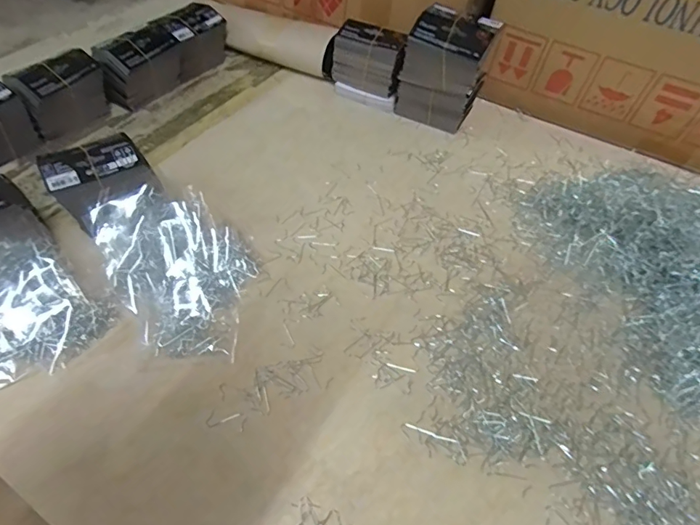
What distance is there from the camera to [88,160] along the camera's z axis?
0.461 metres

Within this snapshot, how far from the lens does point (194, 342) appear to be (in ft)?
1.348

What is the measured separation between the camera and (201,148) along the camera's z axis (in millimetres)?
607

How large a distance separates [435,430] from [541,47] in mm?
576

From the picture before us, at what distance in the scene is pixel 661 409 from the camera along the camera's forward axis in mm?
435

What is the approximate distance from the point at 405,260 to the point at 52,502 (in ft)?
1.312

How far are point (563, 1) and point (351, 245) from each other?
43.8 cm

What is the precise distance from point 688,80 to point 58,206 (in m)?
0.800

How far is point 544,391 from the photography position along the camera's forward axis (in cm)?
43.2

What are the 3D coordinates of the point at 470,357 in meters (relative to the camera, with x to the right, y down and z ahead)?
(0.116, 0.095, 0.445)

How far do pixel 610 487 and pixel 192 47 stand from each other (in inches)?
29.57

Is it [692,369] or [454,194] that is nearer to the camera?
[692,369]

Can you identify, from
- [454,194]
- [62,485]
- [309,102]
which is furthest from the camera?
[309,102]

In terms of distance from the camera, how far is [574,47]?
674mm

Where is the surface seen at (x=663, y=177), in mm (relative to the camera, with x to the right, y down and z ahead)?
(326, -86, 515)

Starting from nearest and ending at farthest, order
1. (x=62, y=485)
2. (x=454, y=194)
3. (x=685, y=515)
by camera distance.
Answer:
(x=62, y=485) → (x=685, y=515) → (x=454, y=194)

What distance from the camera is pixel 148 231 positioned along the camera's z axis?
1.493 ft

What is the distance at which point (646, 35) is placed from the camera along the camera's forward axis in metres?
0.628

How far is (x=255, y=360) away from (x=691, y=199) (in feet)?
1.541

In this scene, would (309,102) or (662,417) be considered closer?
(662,417)

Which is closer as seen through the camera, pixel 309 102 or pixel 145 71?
pixel 145 71

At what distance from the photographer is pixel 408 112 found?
27.59 inches

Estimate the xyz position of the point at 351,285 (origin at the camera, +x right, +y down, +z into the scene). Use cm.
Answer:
(0.0, 2.6, 48.9)
